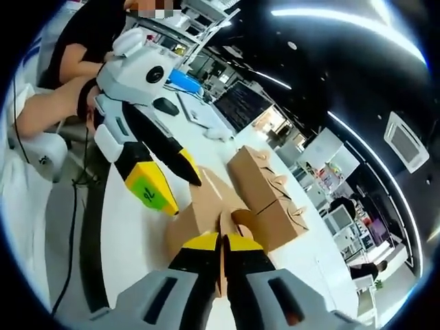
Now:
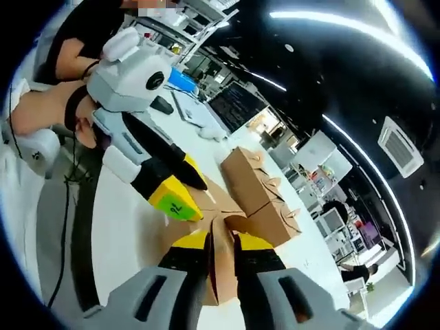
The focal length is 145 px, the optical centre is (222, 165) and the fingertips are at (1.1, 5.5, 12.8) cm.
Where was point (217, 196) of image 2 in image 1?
[224, 193]
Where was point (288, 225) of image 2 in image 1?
[295, 223]
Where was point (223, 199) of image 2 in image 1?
[230, 197]
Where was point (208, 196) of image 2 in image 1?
[216, 194]
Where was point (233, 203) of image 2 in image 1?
[239, 200]
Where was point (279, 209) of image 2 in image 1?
[286, 207]
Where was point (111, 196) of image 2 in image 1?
[118, 199]
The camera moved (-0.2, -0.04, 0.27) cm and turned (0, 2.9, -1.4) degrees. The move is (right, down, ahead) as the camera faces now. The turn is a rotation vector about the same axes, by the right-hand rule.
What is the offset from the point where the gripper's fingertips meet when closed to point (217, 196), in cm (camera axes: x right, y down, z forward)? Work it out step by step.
Same point in image 1: (224, 193)
Lens distortion: small
Corrected for the turn = (224, 193) rotated by (0, -2.9, 1.4) degrees = (216, 193)
Disparity in y = 193 - 196 = -3 px, too small to triangulate
Estimated depth: about 18.5 cm
Right of the camera = (x - centre x) * depth / focal length = (217 - 222) * 18.5 / 145 = -0.6 cm
Down from the camera = (y - centre y) * depth / focal length = (196 - 165) * 18.5 / 145 = 4.0 cm
From the fingertips = (right, down, depth) - fingertips = (-0.6, 4.0, 18.5) - (1.1, 5.5, 12.8) = (-1.7, -1.5, 5.7) cm
Between the fingers? no
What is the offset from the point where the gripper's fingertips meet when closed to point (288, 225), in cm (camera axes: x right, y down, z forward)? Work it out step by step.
Same point in image 1: (295, 223)
Lens distortion: too large to triangulate
Estimated depth: about 26.6 cm
Right of the camera: about 14.0 cm
Down from the camera: about 12.8 cm
From the fingertips = (right, down, depth) - fingertips = (14.0, 12.8, 26.6) - (1.1, 5.5, 12.8) = (12.9, 7.3, 13.8) cm
Between the fingers? no
